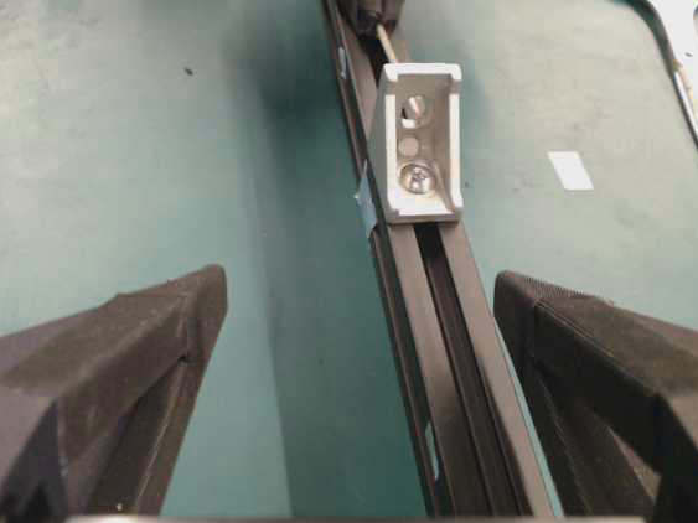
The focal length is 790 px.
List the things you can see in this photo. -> metal bracket, slotted rail, gripper fingers, small white patch
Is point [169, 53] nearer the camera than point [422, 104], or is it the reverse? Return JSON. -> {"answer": "point [422, 104]"}
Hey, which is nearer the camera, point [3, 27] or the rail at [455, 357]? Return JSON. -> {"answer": "rail at [455, 357]"}
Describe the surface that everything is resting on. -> a flat green surface
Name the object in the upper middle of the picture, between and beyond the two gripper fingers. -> a silver corner bracket
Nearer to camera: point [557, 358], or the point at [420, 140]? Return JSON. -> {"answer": "point [557, 358]"}
